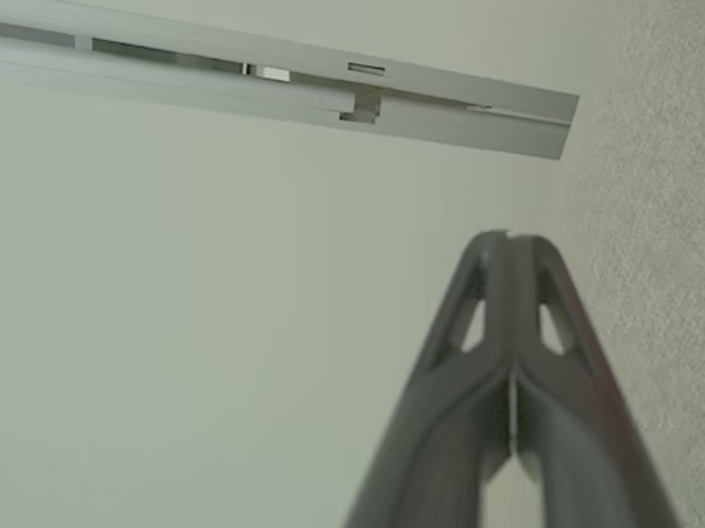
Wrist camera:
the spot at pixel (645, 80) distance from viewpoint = 29.6 cm
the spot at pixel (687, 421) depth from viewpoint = 23.9 cm
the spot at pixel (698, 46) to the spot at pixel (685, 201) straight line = 5.6 cm
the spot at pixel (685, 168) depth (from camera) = 25.2 cm
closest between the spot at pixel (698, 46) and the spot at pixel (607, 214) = The spot at pixel (698, 46)
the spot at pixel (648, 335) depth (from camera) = 27.0 cm
